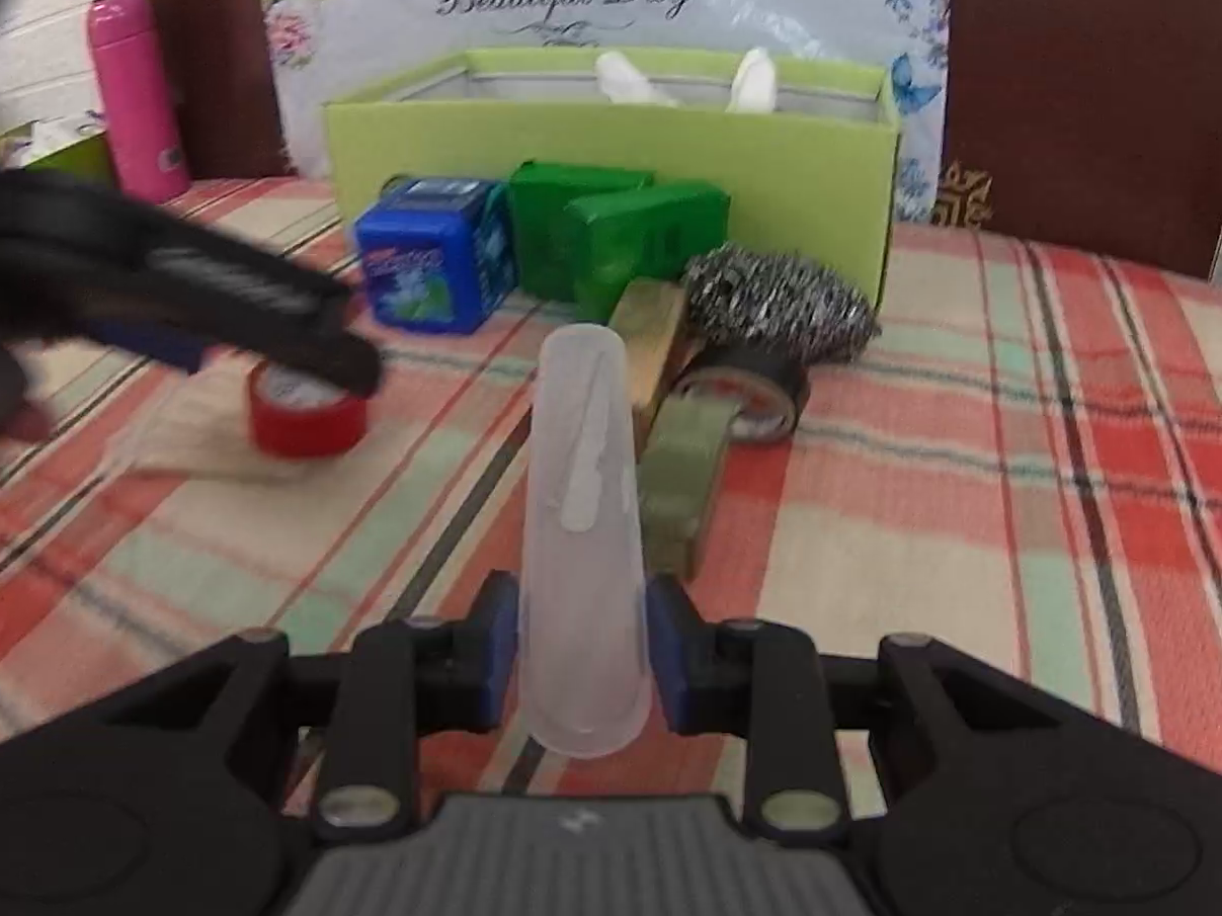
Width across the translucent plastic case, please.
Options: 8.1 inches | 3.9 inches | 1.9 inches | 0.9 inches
0.9 inches
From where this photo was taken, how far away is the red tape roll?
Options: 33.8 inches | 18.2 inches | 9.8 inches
9.8 inches
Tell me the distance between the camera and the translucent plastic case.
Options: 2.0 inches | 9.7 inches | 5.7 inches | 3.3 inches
5.7 inches
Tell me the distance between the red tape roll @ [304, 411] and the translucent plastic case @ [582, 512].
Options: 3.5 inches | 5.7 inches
5.7 inches
